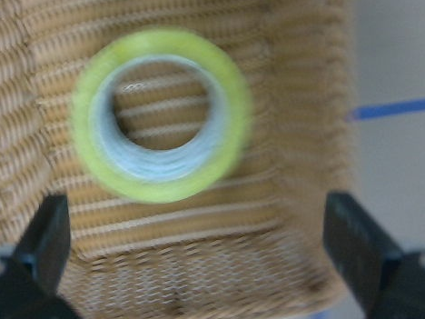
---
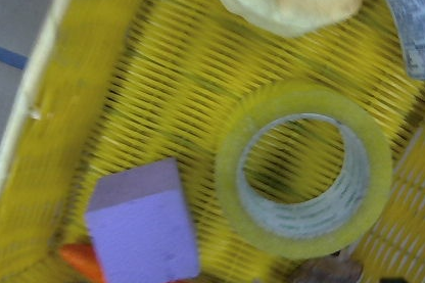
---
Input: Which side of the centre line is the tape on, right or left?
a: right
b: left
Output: a
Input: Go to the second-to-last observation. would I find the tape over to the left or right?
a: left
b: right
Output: a
